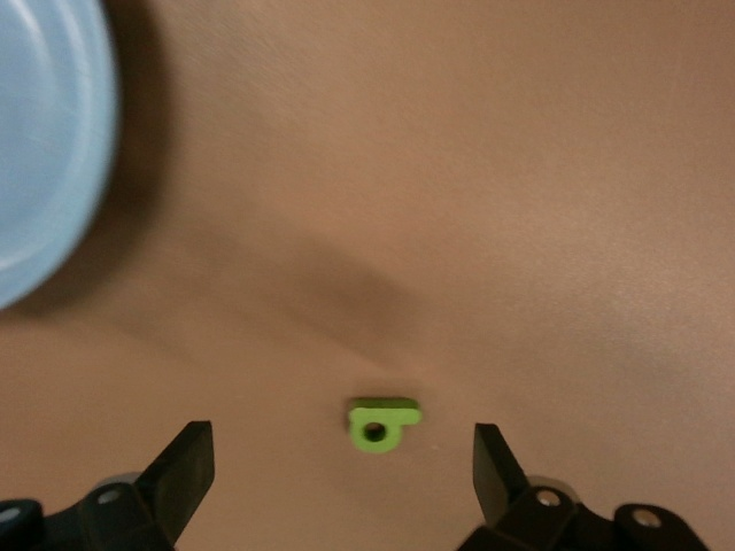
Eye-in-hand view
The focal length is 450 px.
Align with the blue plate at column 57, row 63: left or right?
left
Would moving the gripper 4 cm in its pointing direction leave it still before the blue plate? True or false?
false
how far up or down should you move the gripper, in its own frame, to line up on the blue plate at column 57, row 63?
14.6 cm up
